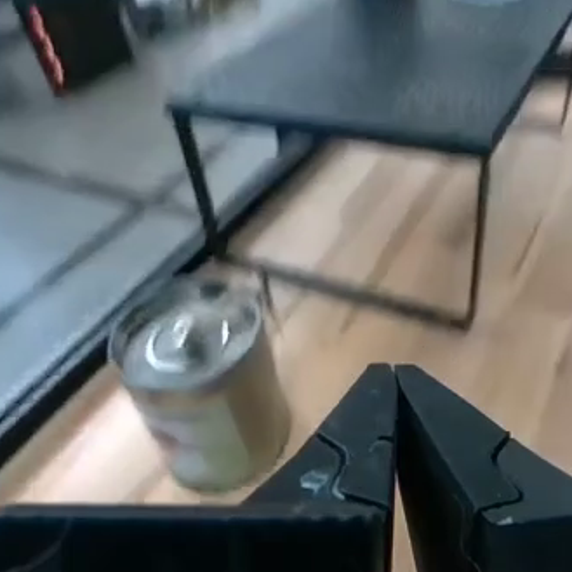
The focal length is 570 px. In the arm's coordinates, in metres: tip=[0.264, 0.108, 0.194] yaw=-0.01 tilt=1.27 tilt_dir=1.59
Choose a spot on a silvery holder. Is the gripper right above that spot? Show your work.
Silvery holder: at (202, 395)
Where the gripper would land: below the picture
Error right in the picture ≈ -0.084 m
Error up in the picture ≈ 0.104 m
Picture right, in the arm's axes = (cos(yaw), sin(yaw)) = (cos(-0.01), sin(-0.01)) = (1.000, -0.010)
Picture up, in the arm's axes = (-sin(yaw), cos(yaw)) = (0.010, 1.000)
Move = error right × picture right + error up × picture up = -0.084 × (1.000, -0.010) + 0.104 × (0.010, 1.000) = (-0.083, 0.105) m
Goal = tip + move = (0.264, 0.108) + (-0.083, 0.105) = (0.181, 0.213) m
Distance to move = √((-0.083)² + 0.105²) = 0.134 m
Lined up (within 0.02 m)? 0.134 ≥ 0.02, so no
